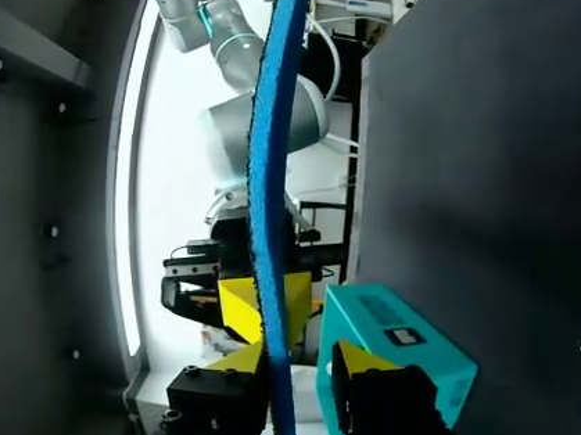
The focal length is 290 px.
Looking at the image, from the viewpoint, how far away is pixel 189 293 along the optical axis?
231.7cm

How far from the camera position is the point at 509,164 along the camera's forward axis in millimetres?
284

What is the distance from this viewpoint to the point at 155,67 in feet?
9.255

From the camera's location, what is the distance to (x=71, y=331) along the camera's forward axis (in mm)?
2506

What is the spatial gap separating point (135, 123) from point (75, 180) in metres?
0.908

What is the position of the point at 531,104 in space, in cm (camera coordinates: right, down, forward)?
(27.7, -13.6, 23.5)

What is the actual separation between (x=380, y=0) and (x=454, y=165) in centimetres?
305.4

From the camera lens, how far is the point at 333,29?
2.800 m

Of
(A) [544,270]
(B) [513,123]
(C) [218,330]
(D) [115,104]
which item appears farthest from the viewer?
(C) [218,330]

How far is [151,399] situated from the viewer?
2640mm

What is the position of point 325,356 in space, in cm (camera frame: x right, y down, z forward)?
(8.1, 33.4, 64.5)

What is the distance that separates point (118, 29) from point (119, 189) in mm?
1885

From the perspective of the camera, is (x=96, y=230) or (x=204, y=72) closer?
(x=96, y=230)

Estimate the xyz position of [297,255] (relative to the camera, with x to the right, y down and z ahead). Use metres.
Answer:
(0.005, 0.027, 0.210)

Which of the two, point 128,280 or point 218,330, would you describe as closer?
point 128,280

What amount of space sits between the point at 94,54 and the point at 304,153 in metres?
2.708

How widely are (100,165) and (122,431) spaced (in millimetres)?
2962

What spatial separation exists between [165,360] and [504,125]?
3957 mm

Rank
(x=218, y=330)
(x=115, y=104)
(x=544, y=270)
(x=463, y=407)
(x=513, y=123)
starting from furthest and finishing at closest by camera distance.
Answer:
(x=218, y=330)
(x=115, y=104)
(x=463, y=407)
(x=513, y=123)
(x=544, y=270)

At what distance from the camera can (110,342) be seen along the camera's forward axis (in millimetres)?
2703

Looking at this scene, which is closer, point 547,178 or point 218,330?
point 547,178

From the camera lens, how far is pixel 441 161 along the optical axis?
0.443m

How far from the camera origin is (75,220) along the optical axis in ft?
8.371
